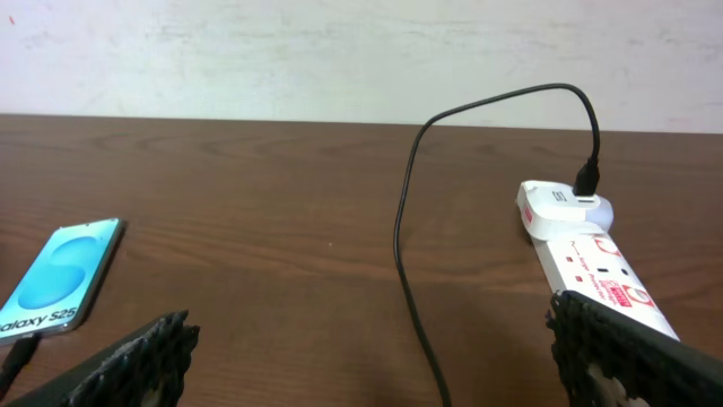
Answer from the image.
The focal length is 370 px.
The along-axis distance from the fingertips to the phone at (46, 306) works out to 16cm.
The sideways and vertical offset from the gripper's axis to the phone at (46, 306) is 26cm left and 13cm down.
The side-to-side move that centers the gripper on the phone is 26cm left.
